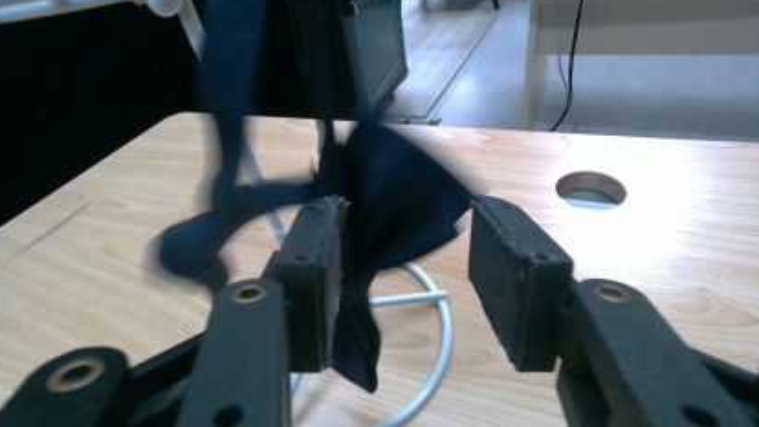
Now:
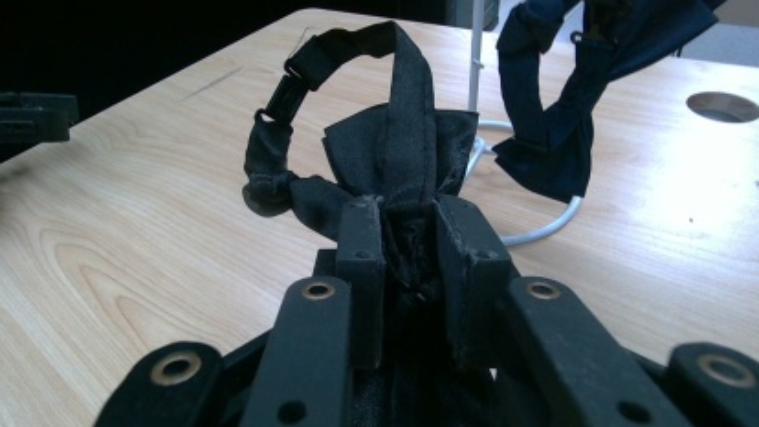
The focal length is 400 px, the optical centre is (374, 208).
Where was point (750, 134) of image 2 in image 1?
[620, 223]
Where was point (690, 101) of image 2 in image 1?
[560, 185]
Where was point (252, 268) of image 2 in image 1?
out of view
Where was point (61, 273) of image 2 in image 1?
out of view
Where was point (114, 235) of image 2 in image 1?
out of view
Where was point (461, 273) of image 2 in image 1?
on the gripper
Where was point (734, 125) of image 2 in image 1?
[603, 212]
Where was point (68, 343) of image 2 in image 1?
out of view
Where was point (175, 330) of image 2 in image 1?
out of view
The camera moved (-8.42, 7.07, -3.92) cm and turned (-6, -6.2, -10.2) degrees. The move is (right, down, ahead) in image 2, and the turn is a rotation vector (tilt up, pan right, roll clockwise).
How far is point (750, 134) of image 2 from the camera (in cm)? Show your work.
In image 1: (620, 223)
Lens distortion: small
With the camera's turn undone = (620, 223) rotated by (6, 6.2, 10.2) degrees = (679, 231)
Disparity in y = 231 − 134 = 97 px
Pixels from centre = 231 − 208 = 23 px
Depth = (focal length × move down − pixels from centre × move ahead) / disparity = (400 × 7.07 − 23 × (-3.92)) / 97 = (2828 − (-90.16)) / 97 = 2918.16 / 97 = 30.1 cm
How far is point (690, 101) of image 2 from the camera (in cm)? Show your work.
In image 1: (560, 185)
Lens distortion: small
With the camera's turn undone = (560, 185) rotated by (6, 6.2, 10.2) degrees = (622, 180)
Disparity in y = 180 − 101 = 79 px
Pixels from centre = 180 − 208 = -28 px
Depth = (focal length × move down − pixels from centre × move ahead) / disparity = (400 × 7.07 − (-28) × (-3.92)) / 79 = (2828 − 109.76) / 79 = 2718.24 / 79 = 34.4 cm
